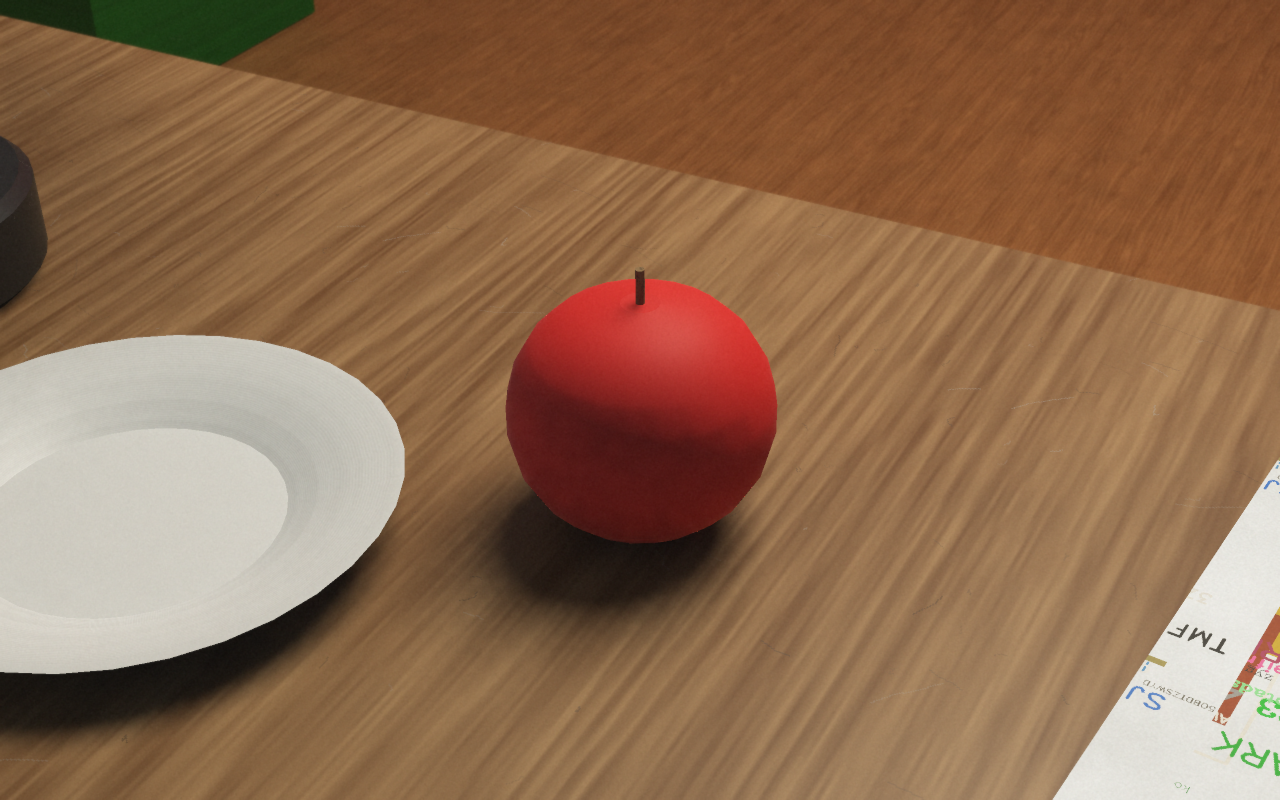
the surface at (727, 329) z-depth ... 0.48m
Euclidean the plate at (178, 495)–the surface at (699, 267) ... 0.21m
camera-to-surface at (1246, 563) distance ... 0.48m
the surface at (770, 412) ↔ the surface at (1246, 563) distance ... 0.13m
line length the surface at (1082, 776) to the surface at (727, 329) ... 0.15m
